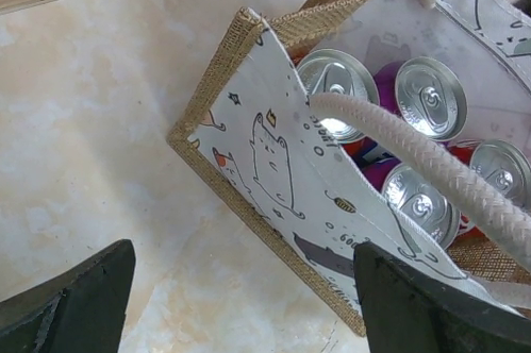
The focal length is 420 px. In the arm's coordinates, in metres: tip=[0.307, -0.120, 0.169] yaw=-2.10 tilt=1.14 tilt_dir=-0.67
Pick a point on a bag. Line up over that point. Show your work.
Bag: pixel (268, 156)
Spot straight below the gripper: (183, 277)
Offset right in the picture ≈ 0.028 m
Offset up in the picture ≈ 0.058 m
Picture right, in the arm's axes = (cos(yaw), sin(yaw)) = (cos(-2.10), sin(-2.10)) = (-0.505, -0.863)
Picture up, in the arm's axes = (-sin(yaw), cos(yaw)) = (0.863, -0.505)
Move = offset right × picture right + offset up × picture up = 0.028 × (-0.505, -0.863) + 0.058 × (0.863, -0.505) = (0.036, -0.053) m
Target = tip + move = (0.307, -0.120) + (0.036, -0.053) = (0.343, -0.173) m
Distance to move = √(0.036² + (-0.053)²) = 0.064 m
Lined up before the move (within 0.02 m)? 0.064 ≥ 0.02, so no
